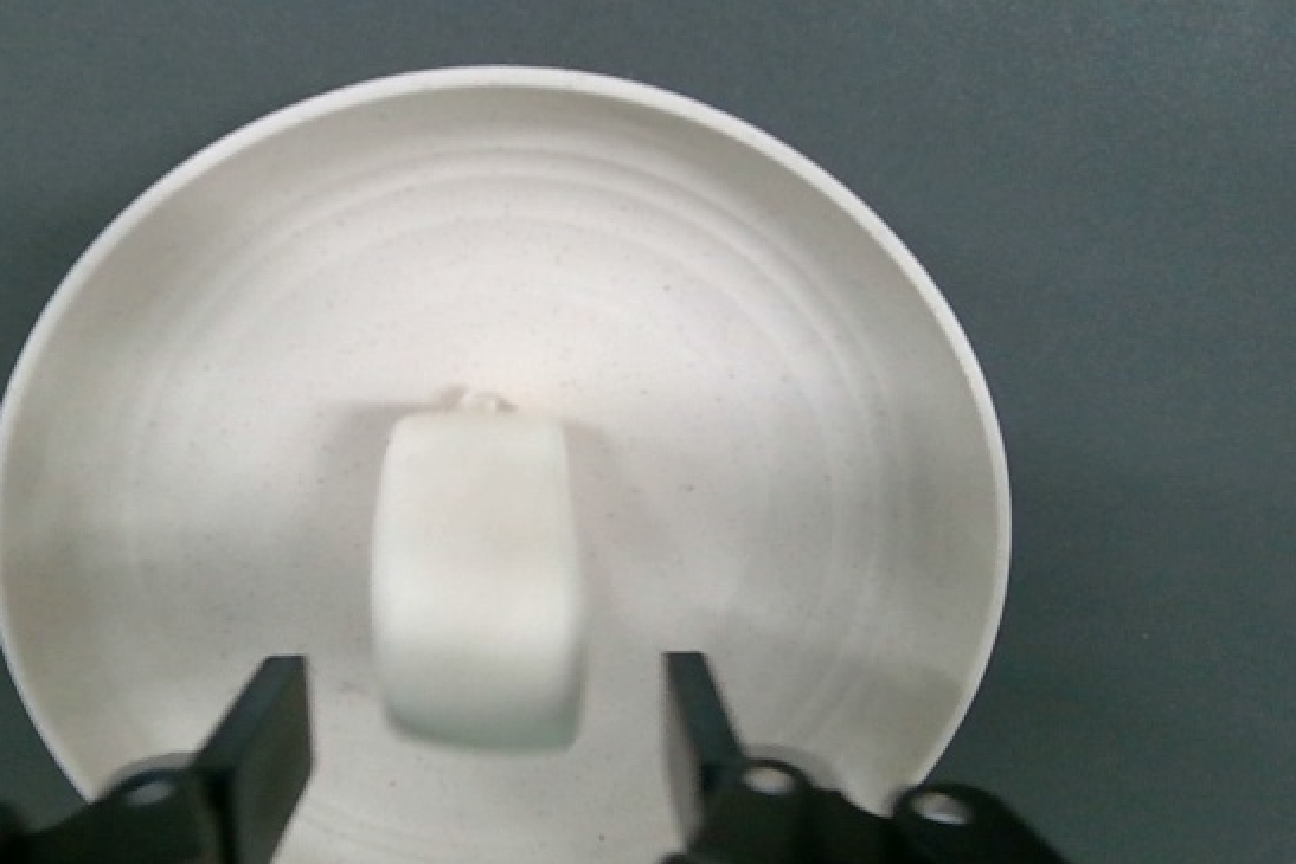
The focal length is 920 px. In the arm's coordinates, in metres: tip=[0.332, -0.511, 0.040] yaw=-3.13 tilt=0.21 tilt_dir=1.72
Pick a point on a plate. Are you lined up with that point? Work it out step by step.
Plate: pixel (493, 237)
Going straight down, the gripper lands at: (487, 732)
Error right in the image: about 0.004 m
Error up in the image: about 0.084 m
Image right, in the arm's axes = (cos(yaw), sin(yaw)) = (cos(-3.13), sin(-3.13)) = (-1.000, -0.012)
Image up, in the arm's axes = (-sin(yaw), cos(yaw)) = (0.012, -1.000)
Move = error right * image right + error up * image up = 0.004 * (-1.000, -0.012) + 0.084 * (0.012, -1.000) = (-0.003, -0.084) m
Goal = tip + move = (0.332, -0.511) + (-0.003, -0.084) = (0.329, -0.595) m
Length of the move = sqrt((-0.003)^2 + (-0.084)^2) = 0.084 m
Lined up (within 0.02 m)? 0.084 >= 0.02, so no
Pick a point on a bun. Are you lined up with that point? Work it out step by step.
Bun: pixel (472, 574)
Going straight down, the gripper lands at: (487, 732)
Error right in the image: about -0.002 m
Error up in the image: about 0.028 m
Image right, in the arm's axes = (cos(yaw), sin(yaw)) = (cos(-3.13), sin(-3.13)) = (-1.000, -0.012)
Image up, in the arm's axes = (-sin(yaw), cos(yaw)) = (0.012, -1.000)
Move = error right * image right + error up * image up = -0.002 * (-1.000, -0.012) + 0.028 * (0.012, -1.000) = (0.002, -0.028) m
Goal = tip + move = (0.332, -0.511) + (0.002, -0.028) = (0.334, -0.539) m
Length of the move = sqrt(0.002^2 + (-0.028)^2) = 0.028 m
Lined up (within 0.02 m)? 0.028 >= 0.02, so no
